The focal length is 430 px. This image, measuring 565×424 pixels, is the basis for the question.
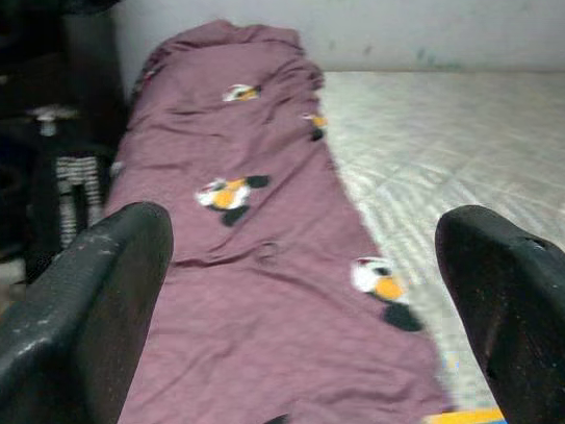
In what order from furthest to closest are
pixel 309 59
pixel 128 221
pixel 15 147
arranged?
pixel 309 59
pixel 15 147
pixel 128 221

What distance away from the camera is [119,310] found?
0.231ft

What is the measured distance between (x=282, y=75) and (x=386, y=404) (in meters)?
0.876

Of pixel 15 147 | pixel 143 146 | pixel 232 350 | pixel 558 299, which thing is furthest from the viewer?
pixel 15 147

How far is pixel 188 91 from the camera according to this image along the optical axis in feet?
3.267

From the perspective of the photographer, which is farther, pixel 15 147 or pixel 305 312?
pixel 15 147

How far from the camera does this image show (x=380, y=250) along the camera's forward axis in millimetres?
630

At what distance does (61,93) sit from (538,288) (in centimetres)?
104.4

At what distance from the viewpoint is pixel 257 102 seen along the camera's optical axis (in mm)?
989

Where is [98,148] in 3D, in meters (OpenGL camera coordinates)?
(-0.434, 0.150, -0.998)

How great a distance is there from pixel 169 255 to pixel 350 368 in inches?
15.50

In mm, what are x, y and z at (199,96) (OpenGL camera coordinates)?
(-195, 271, -991)

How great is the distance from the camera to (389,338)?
0.488 m

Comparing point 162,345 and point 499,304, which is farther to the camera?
point 162,345

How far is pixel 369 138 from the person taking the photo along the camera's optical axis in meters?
0.941

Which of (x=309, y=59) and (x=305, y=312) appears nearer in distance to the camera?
(x=305, y=312)

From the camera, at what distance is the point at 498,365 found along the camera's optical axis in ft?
0.257

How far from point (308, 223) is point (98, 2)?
0.651 m

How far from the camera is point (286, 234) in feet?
2.052

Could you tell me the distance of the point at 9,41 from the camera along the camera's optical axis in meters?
0.834

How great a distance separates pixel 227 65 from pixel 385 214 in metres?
0.623

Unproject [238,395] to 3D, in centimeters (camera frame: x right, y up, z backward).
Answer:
(-4.3, -18.1, -42.7)

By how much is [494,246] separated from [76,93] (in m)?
1.024
